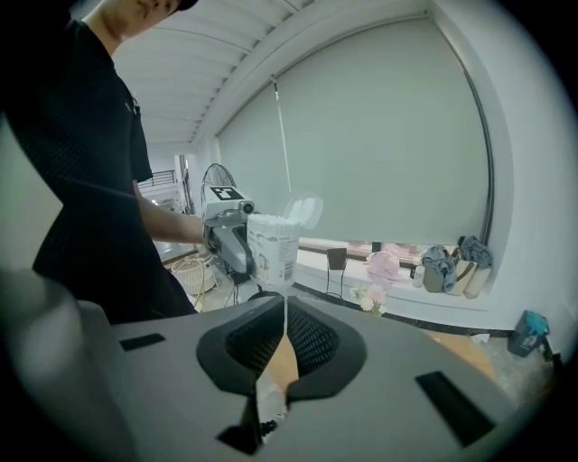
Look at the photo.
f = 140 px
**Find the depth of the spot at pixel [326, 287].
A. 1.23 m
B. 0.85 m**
A.

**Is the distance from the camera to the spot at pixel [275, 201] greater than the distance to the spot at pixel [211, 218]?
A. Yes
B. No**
A.

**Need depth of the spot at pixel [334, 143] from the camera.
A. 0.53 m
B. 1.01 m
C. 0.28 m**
B.

